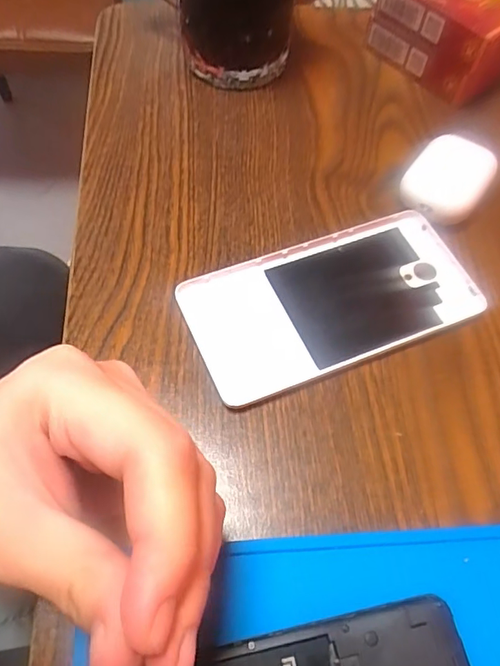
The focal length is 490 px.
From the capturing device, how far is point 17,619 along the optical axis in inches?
18.96

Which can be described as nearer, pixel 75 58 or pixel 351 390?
pixel 351 390

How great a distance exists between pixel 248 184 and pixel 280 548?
0.706 ft

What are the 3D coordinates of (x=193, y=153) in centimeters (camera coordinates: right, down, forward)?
(-3.5, -10.9, 32.4)

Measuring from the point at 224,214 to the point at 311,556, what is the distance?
0.196 metres

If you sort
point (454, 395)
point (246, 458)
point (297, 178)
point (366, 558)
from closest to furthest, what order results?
point (366, 558) < point (246, 458) < point (454, 395) < point (297, 178)

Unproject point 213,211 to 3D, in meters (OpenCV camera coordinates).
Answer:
(-0.021, -0.069, 0.302)

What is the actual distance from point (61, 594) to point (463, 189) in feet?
0.965

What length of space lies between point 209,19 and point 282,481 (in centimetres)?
29.0

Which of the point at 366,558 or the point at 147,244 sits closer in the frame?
the point at 366,558

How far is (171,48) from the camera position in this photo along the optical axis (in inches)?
15.12

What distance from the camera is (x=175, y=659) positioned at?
0.345 ft

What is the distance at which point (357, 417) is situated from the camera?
0.237 meters

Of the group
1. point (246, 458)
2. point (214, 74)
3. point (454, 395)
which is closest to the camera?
point (246, 458)

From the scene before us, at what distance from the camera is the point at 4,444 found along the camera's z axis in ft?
0.446

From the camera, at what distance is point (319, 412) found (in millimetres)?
237

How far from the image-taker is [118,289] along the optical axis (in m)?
0.271

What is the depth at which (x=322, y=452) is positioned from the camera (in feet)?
0.742

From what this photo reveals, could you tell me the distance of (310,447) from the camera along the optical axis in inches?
8.94

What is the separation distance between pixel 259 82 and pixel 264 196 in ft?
0.344

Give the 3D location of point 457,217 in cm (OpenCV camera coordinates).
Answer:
(12.2, -6.6, 30.1)

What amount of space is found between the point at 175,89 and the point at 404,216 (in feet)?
0.580

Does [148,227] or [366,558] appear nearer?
[366,558]
